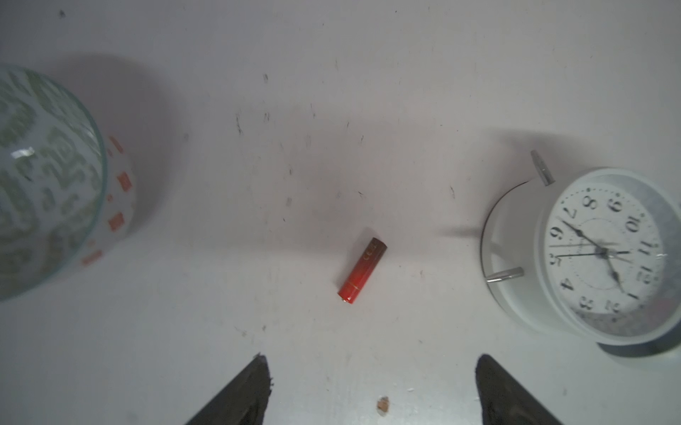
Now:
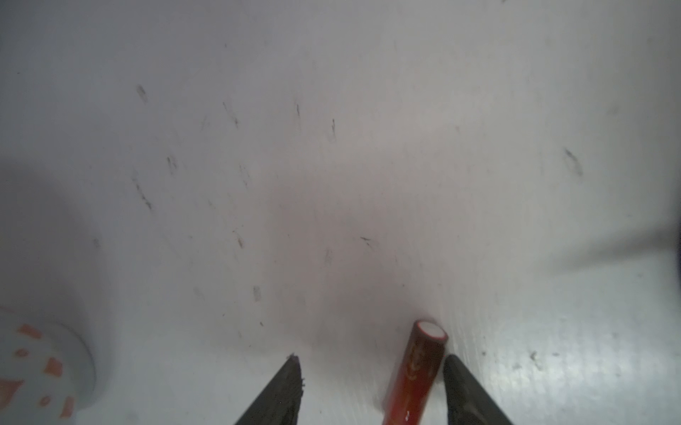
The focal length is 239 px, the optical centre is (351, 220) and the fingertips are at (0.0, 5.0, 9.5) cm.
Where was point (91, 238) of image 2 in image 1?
[182, 132]
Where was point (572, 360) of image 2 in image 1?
[437, 278]
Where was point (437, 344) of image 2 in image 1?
[383, 245]
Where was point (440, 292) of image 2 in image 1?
[388, 229]
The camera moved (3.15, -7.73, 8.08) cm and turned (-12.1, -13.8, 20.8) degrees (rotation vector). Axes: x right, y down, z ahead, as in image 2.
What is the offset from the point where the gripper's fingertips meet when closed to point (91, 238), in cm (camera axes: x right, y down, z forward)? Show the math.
Same point in image 1: (182, 132)
Lens distortion: small
Without the rotation = (182, 132) rotated by (12.1, 13.8, -20.8) degrees = (222, 142)
Parallax in x = 222 - 91 = 131 px
Pixels from centre = 222 - 351 = -129 px
Depth = (focal length * move right - pixels from centre * move ahead) / parallax = (239 * 3.15 - (-129) * 8.08) / 131 = (752.85 - (-1042.32)) / 131 = 1795.17 / 131 = 13.7 cm
Right of the camera ~ -15.0 cm
Down from the camera ~ 0.9 cm
From the fingertips = (right, down, depth) - fingertips = (-15.0, 0.9, 13.7) - (0.0, 5.0, 9.5) = (-15.0, -4.1, 4.2) cm
Between the fingers? no
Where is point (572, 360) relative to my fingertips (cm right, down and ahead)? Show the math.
Same point in image 1: (437, 278)
Lens distortion: small
Without the rotation = (437, 278) rotated by (12.1, 13.8, -20.8) degrees = (515, 182)
Parallax in y = 182 - 360 = -178 px
Pixels from centre = 182 - 220 = -38 px
Depth = (focal length * move down - pixels from centre * move ahead) / parallax = (239 * (-7.73) - (-38) * 8.08) / (-178) = (-1847.47 - (-307.04)) / (-178) = -1540.43 / (-178) = 8.7 cm
Right of the camera ~ 8.0 cm
Down from the camera ~ 4.7 cm
From the fingertips = (right, down, depth) - fingertips = (8.0, 4.7, 8.7) - (0.0, 5.0, 9.5) = (8.0, -0.3, -0.8) cm
Between the fingers? no
